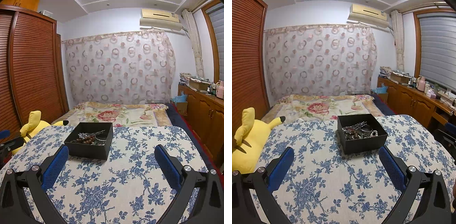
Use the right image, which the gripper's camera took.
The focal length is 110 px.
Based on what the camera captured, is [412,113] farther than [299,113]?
Yes

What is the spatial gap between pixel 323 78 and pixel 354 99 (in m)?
0.956

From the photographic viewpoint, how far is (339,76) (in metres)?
2.099

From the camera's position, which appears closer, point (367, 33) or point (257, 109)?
point (257, 109)

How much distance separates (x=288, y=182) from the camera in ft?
0.604

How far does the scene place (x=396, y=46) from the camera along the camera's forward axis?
176.7cm

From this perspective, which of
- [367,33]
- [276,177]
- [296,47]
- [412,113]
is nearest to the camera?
[276,177]

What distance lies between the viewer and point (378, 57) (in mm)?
2076

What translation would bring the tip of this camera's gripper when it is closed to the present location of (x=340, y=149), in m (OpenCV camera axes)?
(-0.002, 0.071, 0.172)

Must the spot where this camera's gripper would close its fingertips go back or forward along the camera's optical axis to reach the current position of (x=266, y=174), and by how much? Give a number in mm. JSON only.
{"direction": "back", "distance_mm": 76}

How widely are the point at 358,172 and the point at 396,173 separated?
195 mm

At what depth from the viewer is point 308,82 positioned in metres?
1.991

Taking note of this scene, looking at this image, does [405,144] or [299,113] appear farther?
[299,113]

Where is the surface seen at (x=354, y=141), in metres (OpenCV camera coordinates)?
(0.027, 0.077, 0.265)

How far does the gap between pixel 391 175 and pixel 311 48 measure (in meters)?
2.183

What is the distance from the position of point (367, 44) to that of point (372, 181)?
2.349 m

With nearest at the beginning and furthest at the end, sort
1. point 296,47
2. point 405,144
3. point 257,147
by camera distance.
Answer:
1. point 405,144
2. point 257,147
3. point 296,47

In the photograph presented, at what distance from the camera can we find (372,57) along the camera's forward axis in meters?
2.022

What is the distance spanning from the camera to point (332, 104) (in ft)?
4.260

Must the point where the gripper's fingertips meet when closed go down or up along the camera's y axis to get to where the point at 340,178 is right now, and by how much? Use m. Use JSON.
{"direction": "down", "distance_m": 0.116}

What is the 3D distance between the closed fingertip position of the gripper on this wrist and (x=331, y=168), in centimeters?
15.2

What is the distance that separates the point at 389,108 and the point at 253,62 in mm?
1643

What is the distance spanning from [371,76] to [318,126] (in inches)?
85.65

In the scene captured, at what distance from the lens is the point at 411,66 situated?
1.664 meters

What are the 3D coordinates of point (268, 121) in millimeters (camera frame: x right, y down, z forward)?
(-680, 78, 782)

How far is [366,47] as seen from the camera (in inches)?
74.80

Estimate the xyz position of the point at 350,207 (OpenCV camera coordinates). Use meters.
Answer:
(0.018, 0.193, 0.150)
